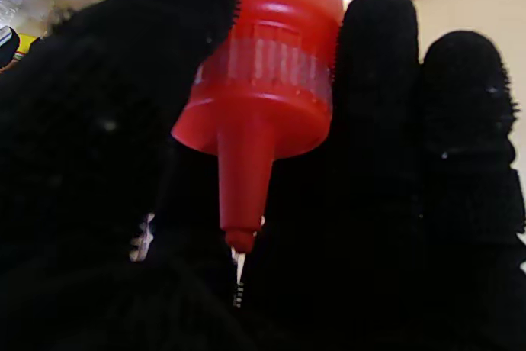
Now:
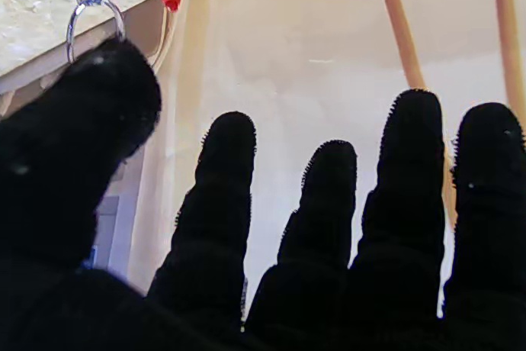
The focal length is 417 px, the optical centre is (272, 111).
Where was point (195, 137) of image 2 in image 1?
hidden
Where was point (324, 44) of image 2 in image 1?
hidden
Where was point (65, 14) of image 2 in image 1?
hidden
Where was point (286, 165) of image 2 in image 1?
hidden
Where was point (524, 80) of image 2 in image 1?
out of view
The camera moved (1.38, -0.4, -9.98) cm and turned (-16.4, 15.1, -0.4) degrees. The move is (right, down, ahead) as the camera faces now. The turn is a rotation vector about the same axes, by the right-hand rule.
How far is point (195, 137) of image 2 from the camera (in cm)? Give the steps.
Match in image 1: hidden, so can't triangulate
Depth ≈ 44.7 cm
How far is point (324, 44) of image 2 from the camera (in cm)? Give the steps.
Match in image 1: hidden, so can't triangulate
Depth ≈ 38.1 cm
